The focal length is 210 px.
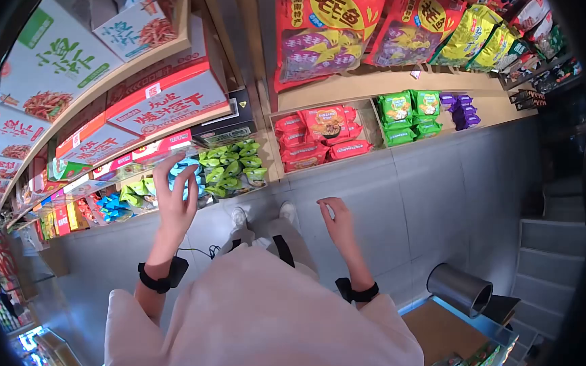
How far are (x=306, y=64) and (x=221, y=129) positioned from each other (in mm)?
244

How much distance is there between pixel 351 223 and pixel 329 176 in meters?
1.023

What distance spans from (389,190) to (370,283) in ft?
4.087

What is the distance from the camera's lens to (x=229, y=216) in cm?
138.8

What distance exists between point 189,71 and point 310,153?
52.4cm

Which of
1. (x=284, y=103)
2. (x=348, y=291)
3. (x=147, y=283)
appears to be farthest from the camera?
(x=284, y=103)

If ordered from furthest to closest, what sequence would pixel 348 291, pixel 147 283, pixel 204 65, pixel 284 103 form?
pixel 284 103, pixel 348 291, pixel 147 283, pixel 204 65

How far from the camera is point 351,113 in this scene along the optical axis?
74.9cm

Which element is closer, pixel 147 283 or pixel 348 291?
pixel 147 283

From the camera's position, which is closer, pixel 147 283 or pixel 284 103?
pixel 147 283

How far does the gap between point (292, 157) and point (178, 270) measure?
499 millimetres

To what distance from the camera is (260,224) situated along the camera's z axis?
54.02 inches

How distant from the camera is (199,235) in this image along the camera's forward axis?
4.543 ft

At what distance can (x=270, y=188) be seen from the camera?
1.432 m

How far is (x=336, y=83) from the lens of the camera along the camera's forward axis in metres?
0.687

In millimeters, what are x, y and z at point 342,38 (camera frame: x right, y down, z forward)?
(104, -291, 339)

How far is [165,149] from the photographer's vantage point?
0.445m

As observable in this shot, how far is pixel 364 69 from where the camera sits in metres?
0.692

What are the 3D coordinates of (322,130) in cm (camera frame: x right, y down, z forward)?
(9.9, -17.2, 65.9)

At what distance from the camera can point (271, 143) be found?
81.3 cm

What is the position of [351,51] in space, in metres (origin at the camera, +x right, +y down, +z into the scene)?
(0.132, -0.286, 0.376)

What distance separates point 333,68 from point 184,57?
325 millimetres
